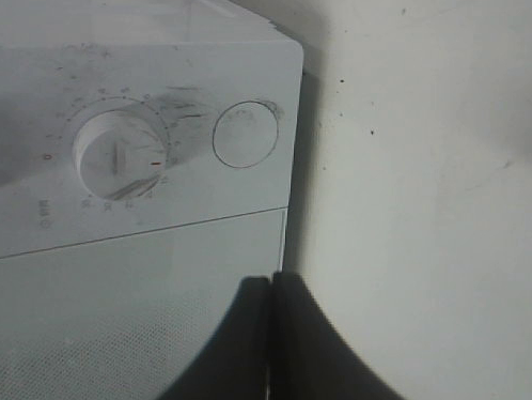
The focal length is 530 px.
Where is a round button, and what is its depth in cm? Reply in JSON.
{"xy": [245, 132], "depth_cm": 26.6}
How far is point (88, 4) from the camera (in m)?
0.298
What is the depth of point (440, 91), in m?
0.204
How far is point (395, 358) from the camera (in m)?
0.252
